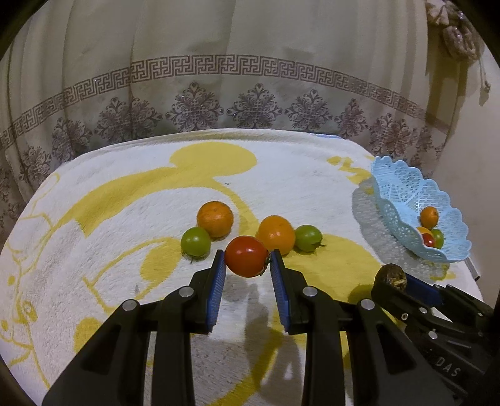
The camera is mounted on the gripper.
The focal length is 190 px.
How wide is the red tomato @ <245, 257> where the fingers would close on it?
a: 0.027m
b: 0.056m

a

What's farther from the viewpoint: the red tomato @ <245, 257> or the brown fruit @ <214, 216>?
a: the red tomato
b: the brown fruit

b

